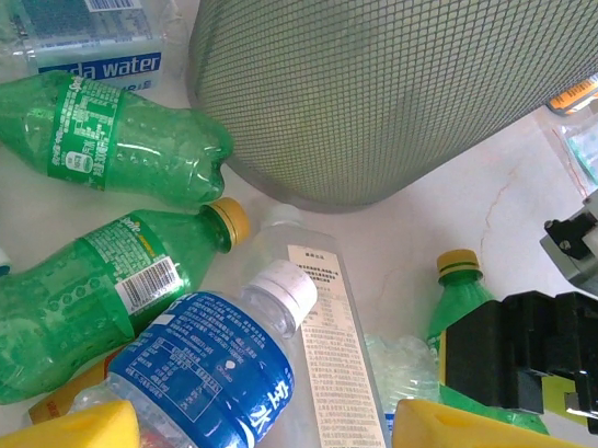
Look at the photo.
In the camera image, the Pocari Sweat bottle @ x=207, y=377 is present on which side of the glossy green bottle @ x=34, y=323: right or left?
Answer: right
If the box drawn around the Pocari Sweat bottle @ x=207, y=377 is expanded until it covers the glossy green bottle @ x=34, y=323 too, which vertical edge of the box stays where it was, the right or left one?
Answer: right
